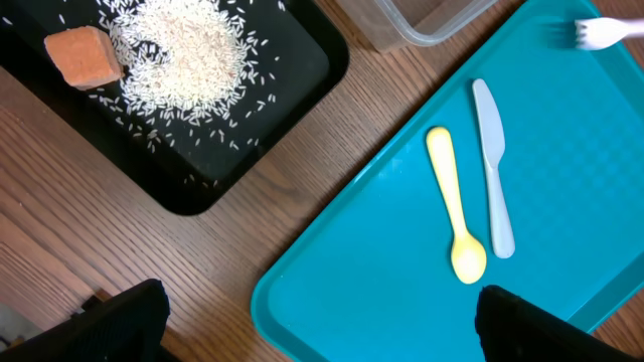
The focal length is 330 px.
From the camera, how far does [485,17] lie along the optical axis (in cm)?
28.2

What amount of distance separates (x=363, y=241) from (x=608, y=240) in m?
0.259

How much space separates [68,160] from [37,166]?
0.084 ft

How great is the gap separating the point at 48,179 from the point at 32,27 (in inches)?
4.69

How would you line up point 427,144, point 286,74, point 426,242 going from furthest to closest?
point 426,242 > point 427,144 > point 286,74

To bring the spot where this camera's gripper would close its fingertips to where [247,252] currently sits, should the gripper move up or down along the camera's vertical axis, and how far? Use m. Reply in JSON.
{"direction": "down", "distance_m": 0.032}

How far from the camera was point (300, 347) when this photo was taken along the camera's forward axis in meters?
0.320

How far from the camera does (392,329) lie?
33.3cm

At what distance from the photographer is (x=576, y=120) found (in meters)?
0.306

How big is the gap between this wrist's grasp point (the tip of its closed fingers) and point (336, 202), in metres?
0.196

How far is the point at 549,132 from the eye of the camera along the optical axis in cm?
30.6

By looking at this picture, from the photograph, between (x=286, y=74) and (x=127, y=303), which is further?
(x=286, y=74)

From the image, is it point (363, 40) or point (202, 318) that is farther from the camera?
point (202, 318)

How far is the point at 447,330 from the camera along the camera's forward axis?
0.340m

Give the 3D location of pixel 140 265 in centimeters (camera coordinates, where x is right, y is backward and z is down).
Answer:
(-16.7, -29.6, 7.6)

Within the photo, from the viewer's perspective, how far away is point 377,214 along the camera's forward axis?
1.005 feet

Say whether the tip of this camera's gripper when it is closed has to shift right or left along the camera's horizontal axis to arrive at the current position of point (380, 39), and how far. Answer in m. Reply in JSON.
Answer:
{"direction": "right", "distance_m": 0.047}

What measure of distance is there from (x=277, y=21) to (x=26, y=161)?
0.779ft

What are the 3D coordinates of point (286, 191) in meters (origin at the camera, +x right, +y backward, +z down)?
(-0.033, -0.296, 0.008)

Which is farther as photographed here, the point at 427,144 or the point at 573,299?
the point at 573,299

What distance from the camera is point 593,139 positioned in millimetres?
312

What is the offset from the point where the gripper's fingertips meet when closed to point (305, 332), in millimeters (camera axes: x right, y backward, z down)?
(-17, -229, 115)

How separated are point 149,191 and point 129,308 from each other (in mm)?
205

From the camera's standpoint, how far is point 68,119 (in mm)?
247

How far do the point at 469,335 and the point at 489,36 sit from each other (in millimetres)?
297

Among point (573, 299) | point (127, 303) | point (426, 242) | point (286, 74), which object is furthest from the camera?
point (573, 299)

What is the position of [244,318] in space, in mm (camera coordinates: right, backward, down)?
(-77, -317, 132)
